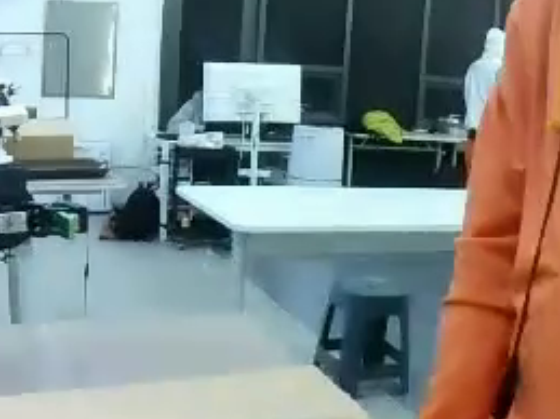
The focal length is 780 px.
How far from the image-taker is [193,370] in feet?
2.908

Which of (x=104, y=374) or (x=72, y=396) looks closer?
(x=72, y=396)

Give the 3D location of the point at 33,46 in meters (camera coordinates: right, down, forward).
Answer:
(-1.708, -1.156, 5.217)

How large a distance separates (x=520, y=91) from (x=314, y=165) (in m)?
4.640

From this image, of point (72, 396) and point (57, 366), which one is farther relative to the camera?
point (57, 366)

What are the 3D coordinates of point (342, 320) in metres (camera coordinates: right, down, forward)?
(0.235, 0.416, 2.914)

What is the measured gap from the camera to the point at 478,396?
0.638 m

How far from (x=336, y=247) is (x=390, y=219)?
227 mm

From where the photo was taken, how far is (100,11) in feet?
17.524

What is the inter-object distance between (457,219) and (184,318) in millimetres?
1100

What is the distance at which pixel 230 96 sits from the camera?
4.890m

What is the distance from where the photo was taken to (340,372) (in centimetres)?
282.8

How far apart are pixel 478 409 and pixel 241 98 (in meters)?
4.374

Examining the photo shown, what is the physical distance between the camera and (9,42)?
5159mm

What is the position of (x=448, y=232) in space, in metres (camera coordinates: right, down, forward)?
(0.408, 0.052, 1.869)

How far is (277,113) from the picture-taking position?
504.3cm

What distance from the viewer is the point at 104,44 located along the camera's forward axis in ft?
17.751

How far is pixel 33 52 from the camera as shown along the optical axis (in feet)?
17.160

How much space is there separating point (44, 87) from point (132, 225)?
3.939 ft

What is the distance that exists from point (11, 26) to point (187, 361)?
15.759 feet
